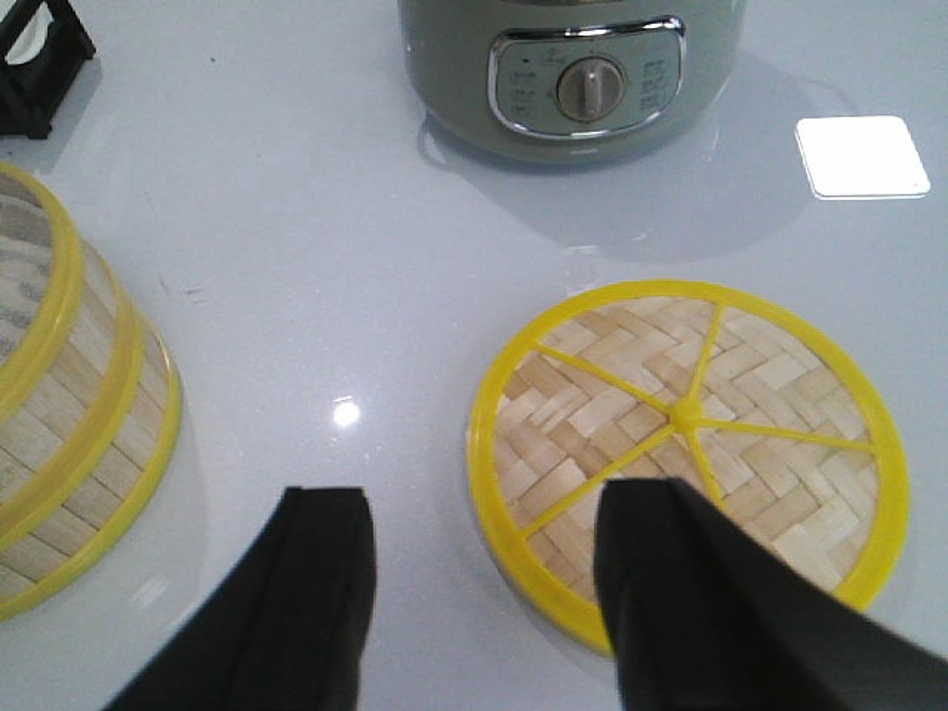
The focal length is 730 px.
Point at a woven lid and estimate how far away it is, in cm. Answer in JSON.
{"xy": [699, 384], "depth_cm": 38.0}
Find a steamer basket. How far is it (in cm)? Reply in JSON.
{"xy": [91, 388], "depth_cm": 35.0}
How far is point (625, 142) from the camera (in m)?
0.488
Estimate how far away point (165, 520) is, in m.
0.396
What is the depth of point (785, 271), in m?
0.466
